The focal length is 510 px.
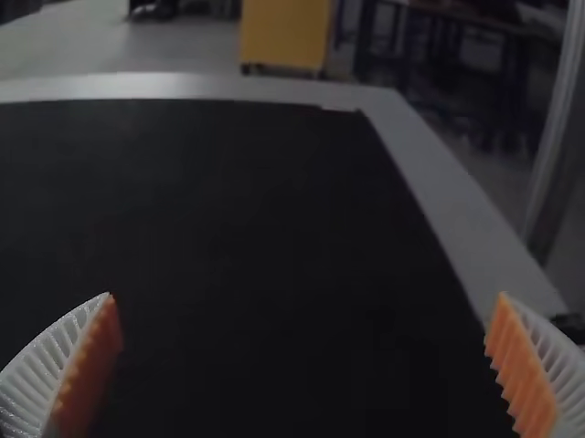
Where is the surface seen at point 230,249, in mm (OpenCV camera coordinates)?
(-61, 18, 451)

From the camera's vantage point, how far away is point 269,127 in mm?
742

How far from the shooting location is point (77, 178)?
21.19 inches

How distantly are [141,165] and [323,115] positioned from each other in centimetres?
34.6

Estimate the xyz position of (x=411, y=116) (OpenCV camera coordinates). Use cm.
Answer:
(20.9, -21.2, 89.9)

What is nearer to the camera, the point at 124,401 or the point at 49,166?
the point at 124,401

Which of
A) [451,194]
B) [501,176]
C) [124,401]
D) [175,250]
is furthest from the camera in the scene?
[501,176]

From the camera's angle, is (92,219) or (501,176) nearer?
(92,219)

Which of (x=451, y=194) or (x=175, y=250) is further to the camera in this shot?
(x=451, y=194)

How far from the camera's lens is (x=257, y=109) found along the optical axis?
0.813 meters

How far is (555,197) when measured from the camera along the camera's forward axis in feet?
3.175

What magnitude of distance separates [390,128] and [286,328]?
1.764 ft

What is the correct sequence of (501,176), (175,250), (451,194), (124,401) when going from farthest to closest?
(501,176) > (451,194) > (175,250) > (124,401)

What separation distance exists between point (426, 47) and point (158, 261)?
371.0 cm

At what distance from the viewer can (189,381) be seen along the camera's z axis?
310 mm

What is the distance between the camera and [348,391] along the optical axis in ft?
1.044

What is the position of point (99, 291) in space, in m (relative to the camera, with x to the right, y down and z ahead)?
(-0.161, 0.050, 0.374)

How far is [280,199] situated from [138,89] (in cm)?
49.4

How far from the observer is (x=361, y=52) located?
3.752m

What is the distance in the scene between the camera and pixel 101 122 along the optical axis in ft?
2.299

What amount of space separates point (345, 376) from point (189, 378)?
10.5cm

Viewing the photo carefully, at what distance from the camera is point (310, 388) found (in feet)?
1.045

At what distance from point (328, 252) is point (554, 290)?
0.238 m
